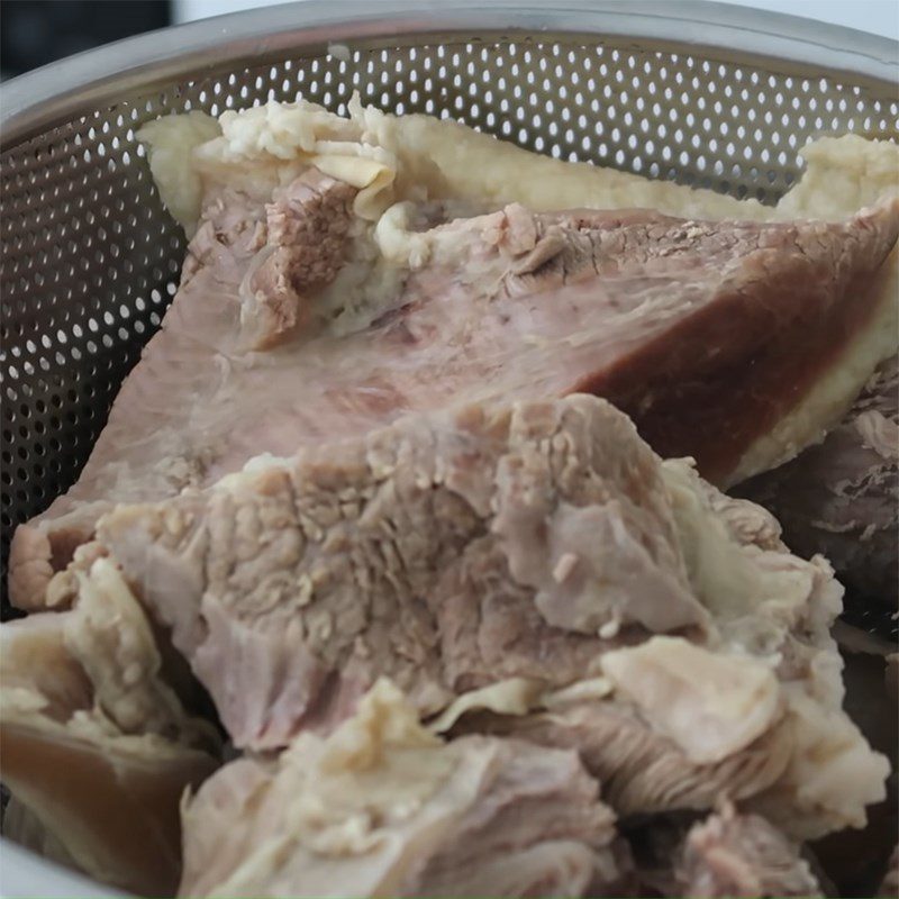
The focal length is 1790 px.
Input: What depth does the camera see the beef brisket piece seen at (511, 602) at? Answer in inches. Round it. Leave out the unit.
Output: 13
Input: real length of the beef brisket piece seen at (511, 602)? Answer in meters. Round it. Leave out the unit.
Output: 0.14
